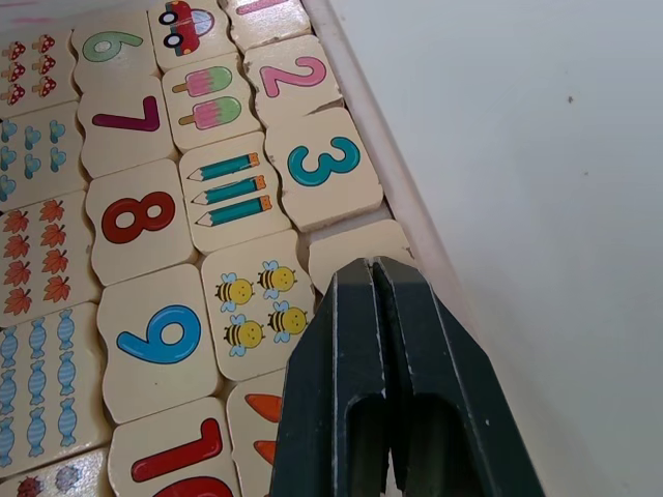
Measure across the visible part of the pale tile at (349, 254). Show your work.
Physical span ≈ 2.7 cm
Edges: (309, 266), (405, 239)
Span in pixels = √((405 − 309)² + (266 − 239)²) = 100 px
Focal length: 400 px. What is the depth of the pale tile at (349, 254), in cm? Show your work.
Depth = focal length × physical span ÷ span in pixels = 400 × 2.7 ÷ 100 = 10.8 cm
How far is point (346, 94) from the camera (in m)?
0.130
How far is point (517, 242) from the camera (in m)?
0.110
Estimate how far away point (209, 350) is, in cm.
10.0
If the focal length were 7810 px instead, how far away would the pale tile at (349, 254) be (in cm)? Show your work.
Depth = focal length × physical span ÷ span in pixels = 7810 × 2.7 ÷ 100 = 210.9 cm
